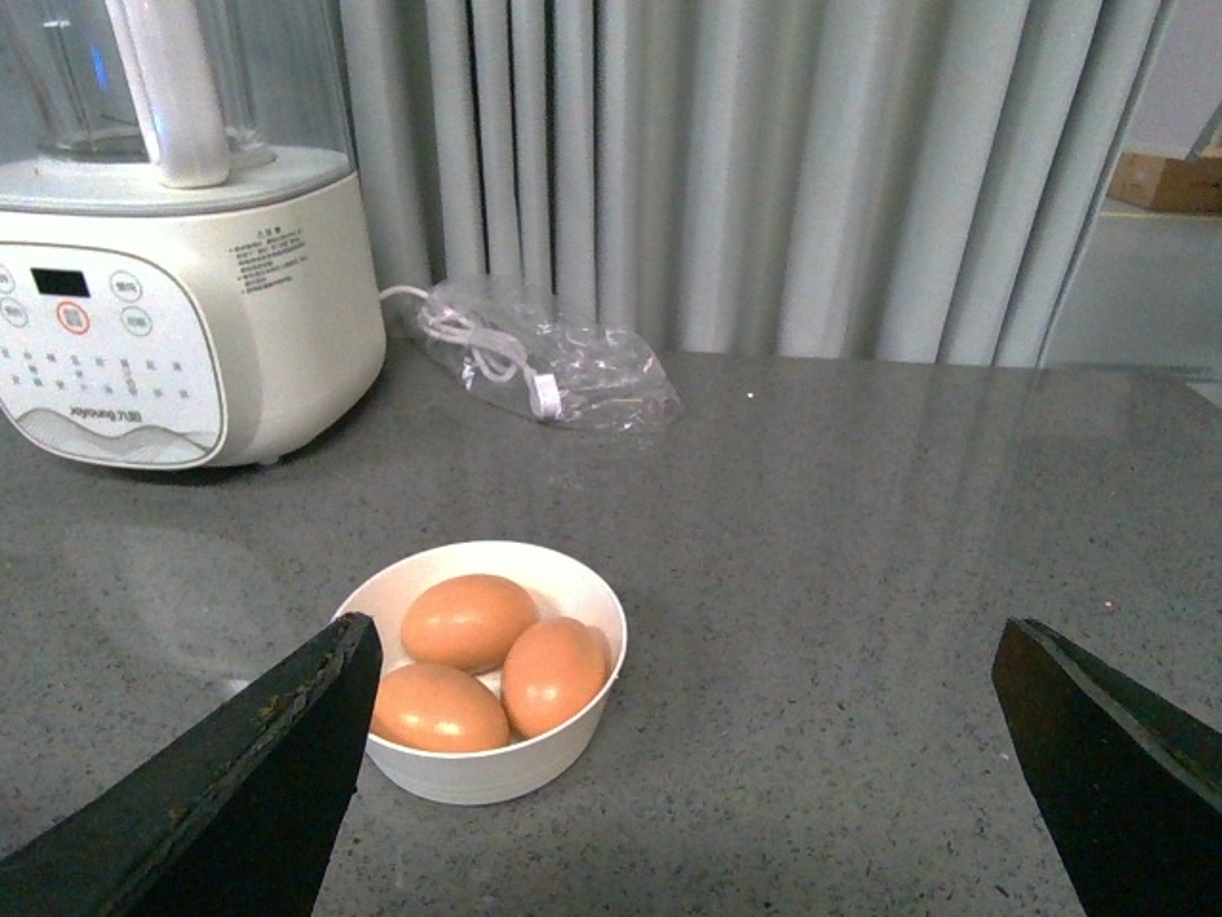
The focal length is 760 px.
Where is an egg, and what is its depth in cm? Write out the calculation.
Position in the image: (464, 621)
Edges: (409, 606), (520, 632)
Size in pixels = √((520 - 409)² + (632 - 606)²) = 114 px
Real size ≈ 5.0 cm
Depth = focal length × real size / size in pixels = 760 × 5.0 / 114 = 33.3 cm
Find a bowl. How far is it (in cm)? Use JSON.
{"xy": [499, 774], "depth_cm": 26.4}
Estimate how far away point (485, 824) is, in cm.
27.9
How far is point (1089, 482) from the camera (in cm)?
50.4
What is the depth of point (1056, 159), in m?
0.592
